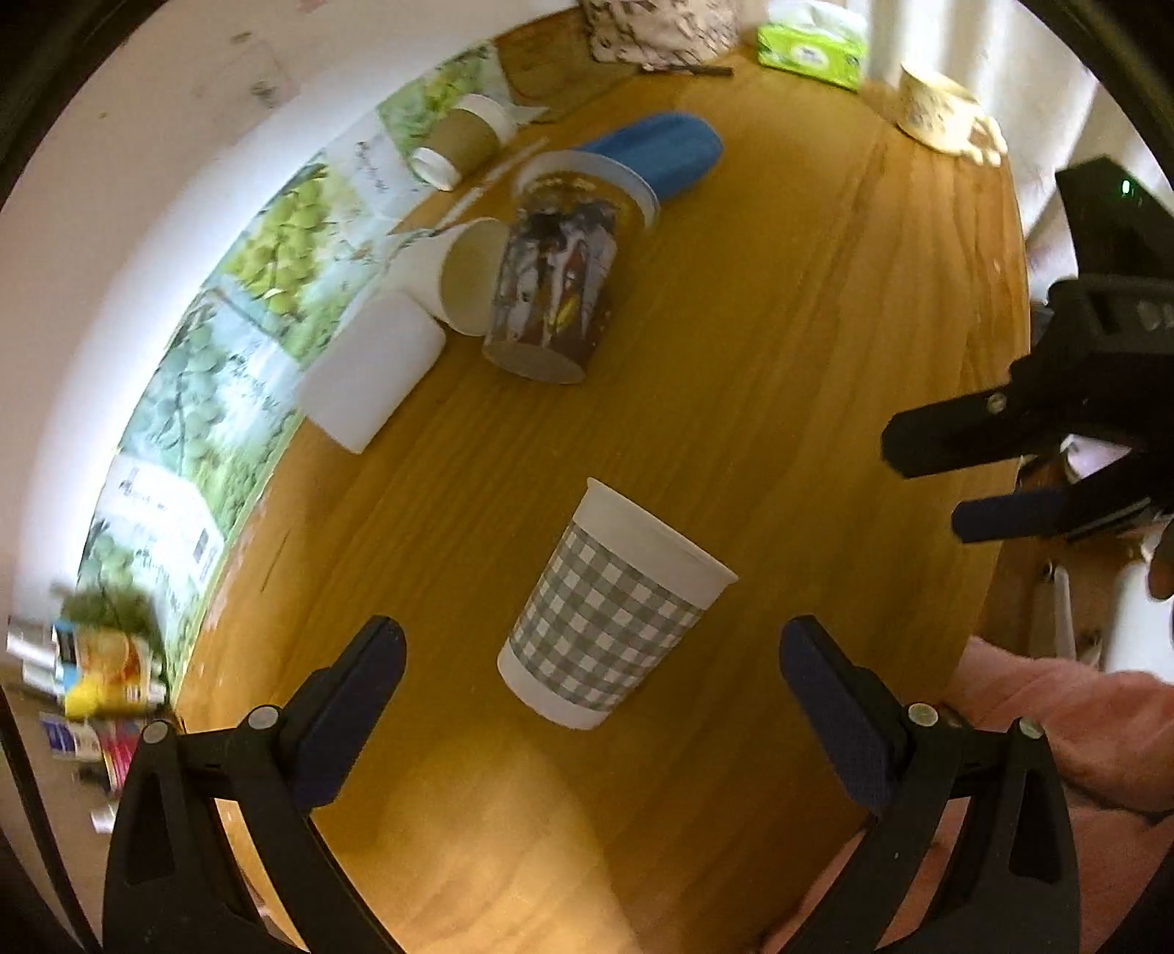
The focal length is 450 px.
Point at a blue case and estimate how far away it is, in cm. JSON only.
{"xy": [654, 154], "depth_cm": 23.4}
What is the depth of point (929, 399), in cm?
20.6
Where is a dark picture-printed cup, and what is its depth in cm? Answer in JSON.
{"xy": [558, 286], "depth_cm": 19.7}
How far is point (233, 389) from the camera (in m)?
0.305
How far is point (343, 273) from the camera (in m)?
0.333
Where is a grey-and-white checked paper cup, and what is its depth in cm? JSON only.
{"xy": [613, 608], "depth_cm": 14.9}
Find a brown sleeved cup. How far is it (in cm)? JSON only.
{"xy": [461, 144], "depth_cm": 29.4}
